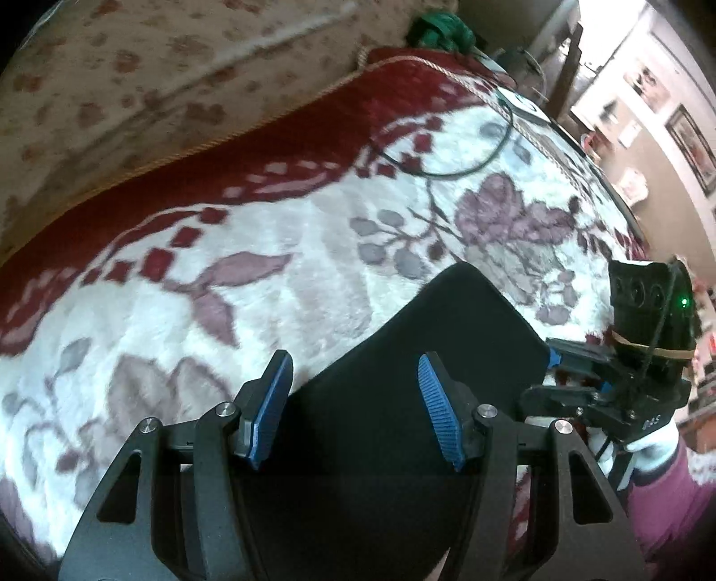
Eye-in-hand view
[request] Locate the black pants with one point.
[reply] x=365, y=402
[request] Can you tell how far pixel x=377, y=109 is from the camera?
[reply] That's 0.278 m.
